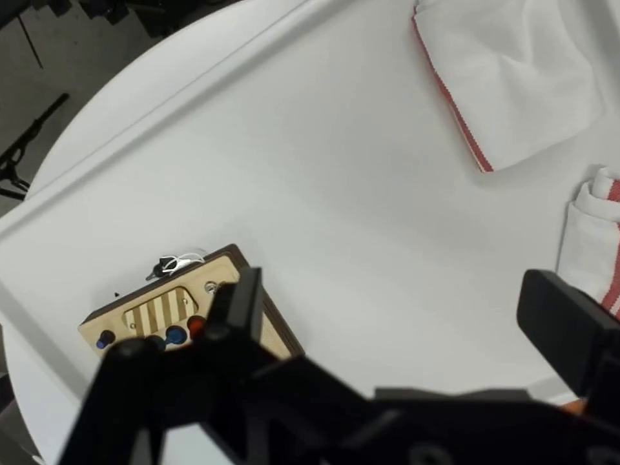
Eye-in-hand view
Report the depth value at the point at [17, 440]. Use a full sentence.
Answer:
From the lens, the point at [17, 440] is about 30.1 inches away.
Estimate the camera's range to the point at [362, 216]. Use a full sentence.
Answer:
Relative to the camera, the point at [362, 216] sits at a depth of 17.7 inches.
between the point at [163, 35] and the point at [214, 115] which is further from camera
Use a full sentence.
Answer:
Looking at the point at [163, 35] and the point at [214, 115], the one further back is the point at [163, 35].
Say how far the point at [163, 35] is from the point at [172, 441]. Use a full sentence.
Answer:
The distance from the point at [163, 35] to the point at [172, 441] is 34.9 inches.
